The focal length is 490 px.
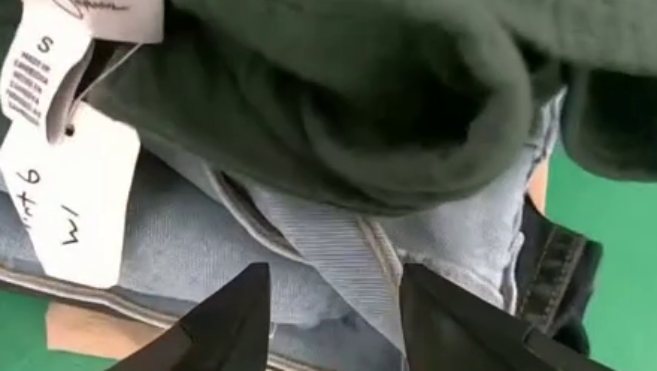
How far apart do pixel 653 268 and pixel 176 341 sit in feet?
0.887

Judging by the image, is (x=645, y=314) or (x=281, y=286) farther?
(x=645, y=314)

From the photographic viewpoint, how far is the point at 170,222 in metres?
0.124

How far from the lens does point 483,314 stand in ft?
0.256

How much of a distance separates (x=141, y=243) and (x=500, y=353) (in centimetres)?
9.3

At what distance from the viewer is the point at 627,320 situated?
0.247 meters

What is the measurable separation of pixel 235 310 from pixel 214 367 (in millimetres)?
18

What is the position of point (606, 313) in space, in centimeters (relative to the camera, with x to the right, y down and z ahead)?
(13.4, 6.2, 24.7)

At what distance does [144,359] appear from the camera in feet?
0.196

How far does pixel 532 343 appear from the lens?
2.72 inches

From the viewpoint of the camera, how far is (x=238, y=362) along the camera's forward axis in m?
0.068

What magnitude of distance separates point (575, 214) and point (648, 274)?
45mm

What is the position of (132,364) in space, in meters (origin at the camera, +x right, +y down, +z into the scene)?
(-0.025, 0.023, 0.059)

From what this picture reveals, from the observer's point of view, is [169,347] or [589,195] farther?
[589,195]

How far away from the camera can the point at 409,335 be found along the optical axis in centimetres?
9.0

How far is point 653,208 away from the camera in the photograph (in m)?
0.275

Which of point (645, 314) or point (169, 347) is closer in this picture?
point (169, 347)

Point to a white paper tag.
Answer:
(78, 196)
